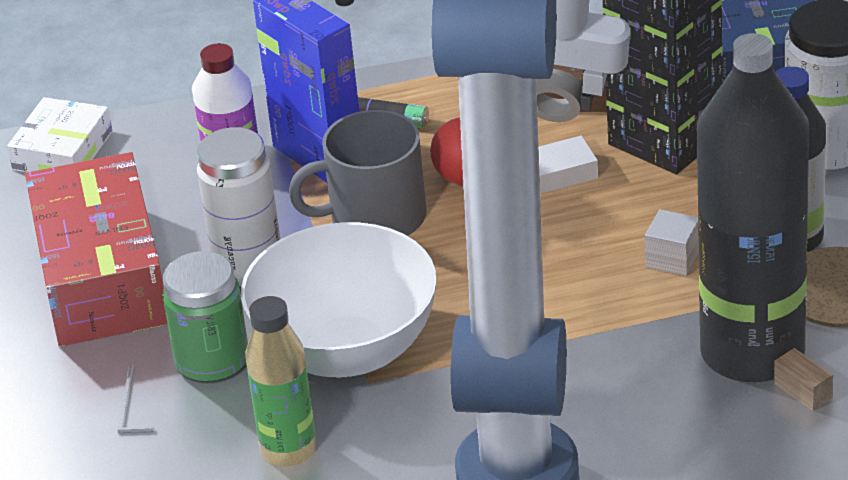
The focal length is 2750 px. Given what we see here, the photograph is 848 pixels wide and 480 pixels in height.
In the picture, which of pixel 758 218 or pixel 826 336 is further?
pixel 826 336

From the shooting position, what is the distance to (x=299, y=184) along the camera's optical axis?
2429 mm

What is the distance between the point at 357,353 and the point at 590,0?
1822 millimetres

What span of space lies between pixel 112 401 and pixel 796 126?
0.622m

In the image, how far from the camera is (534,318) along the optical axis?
81.61 inches

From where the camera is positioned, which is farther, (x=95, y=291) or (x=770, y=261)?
(x=95, y=291)

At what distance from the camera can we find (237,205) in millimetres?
2354

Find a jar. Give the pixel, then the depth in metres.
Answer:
[237, 196], 2.348 metres

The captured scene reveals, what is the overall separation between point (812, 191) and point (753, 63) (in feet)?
0.924

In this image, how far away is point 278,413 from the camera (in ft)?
7.223

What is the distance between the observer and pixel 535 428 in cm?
212.9

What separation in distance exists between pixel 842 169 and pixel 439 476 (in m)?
0.520

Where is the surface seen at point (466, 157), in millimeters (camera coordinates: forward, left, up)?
(2013, -31, 60)

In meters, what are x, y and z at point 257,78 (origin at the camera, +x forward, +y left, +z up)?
(3.904, 0.237, 0.229)

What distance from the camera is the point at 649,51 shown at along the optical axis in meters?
2.430

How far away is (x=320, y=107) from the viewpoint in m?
2.465

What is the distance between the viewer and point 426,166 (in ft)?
8.312

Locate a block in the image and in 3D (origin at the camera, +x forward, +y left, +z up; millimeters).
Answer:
[803, 379], at (2234, -309, -113)
